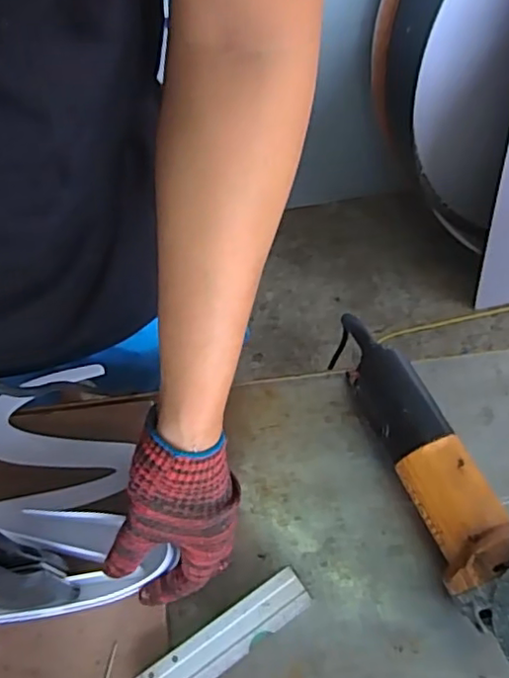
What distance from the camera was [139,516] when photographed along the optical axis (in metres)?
0.41

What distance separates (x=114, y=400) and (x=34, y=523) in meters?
0.14

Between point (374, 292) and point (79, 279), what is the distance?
1036 millimetres

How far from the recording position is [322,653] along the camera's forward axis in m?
0.47

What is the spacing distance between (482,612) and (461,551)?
43 mm

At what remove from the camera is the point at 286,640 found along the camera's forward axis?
478 mm

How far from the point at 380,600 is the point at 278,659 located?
0.09 metres

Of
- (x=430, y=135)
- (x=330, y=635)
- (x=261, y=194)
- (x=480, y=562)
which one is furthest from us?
(x=430, y=135)

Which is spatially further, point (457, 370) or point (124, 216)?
point (457, 370)

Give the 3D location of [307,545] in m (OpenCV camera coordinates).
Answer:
(0.044, 0.174, 0.507)

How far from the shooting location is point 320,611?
0.49m

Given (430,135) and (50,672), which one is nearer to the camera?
(50,672)

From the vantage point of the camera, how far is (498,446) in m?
0.54

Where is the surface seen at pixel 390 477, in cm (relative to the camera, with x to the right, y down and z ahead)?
(11.7, 12.2, 53.5)

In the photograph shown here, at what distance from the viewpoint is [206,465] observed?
0.41m

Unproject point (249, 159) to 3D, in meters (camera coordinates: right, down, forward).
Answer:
(-0.004, -0.101, 0.352)

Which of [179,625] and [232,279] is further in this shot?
[179,625]

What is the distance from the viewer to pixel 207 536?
0.42 m

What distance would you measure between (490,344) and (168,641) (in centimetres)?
110.5

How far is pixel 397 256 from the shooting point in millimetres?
1524

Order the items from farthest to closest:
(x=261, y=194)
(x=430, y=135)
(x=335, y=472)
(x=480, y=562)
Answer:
(x=430, y=135), (x=335, y=472), (x=480, y=562), (x=261, y=194)

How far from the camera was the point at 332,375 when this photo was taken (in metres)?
0.57

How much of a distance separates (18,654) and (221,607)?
16.5 centimetres
